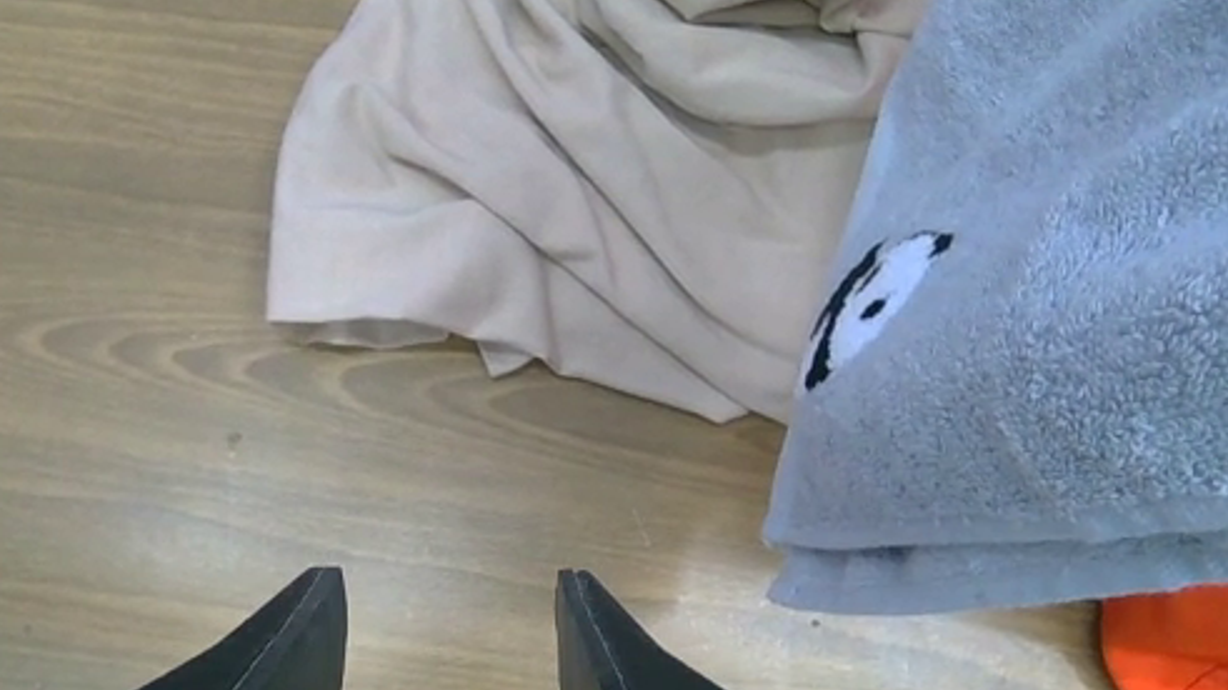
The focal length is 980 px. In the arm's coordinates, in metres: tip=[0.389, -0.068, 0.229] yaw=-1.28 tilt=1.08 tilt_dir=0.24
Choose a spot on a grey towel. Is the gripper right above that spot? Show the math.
Grey towel: at (1041, 421)
Where the gripper would land: (428, 638)
Gap right in the image ≈ 0.085 m
Gap up in the image ≈ 0.024 m
Image right, in the arm's axes = (cos(yaw), sin(yaw)) = (cos(-1.28), sin(-1.28)) = (0.287, -0.958)
Image up, in the arm's axes = (-sin(yaw), cos(yaw)) = (0.958, 0.287)
Move = gap right * image right + gap up * image up = 0.085 * (0.287, -0.958) + 0.024 * (0.958, 0.287) = (0.047, -0.075) m
Target = tip + move = (0.389, -0.068) + (0.047, -0.075) = (0.436, -0.143) m
Distance to move = sqrt(0.047^2 + (-0.075)^2) = 0.089 m
Lined up (within 0.02 m)? 0.089 >= 0.02, so no
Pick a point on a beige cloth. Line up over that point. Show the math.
Beige cloth: at (573, 146)
Where the gripper would land: (428, 638)
Gap right in the image ≈ 0.052 m
Gap up in the image ≈ 0.177 m
Image right, in the arm's axes = (cos(yaw), sin(yaw)) = (cos(-1.28), sin(-1.28)) = (0.287, -0.958)
Image up, in the arm's axes = (-sin(yaw), cos(yaw)) = (0.958, 0.287)
Move = gap right * image right + gap up * image up = 0.052 * (0.287, -0.958) + 0.177 * (0.958, 0.287) = (0.184, 0.001) m
Target = tip + move = (0.389, -0.068) + (0.184, 0.001) = (0.573, -0.067) m
Distance to move = sqrt(0.184^2 + 0.001^2) = 0.184 m
Lined up before moving (within 0.02 m)? 0.184 >= 0.02, so no
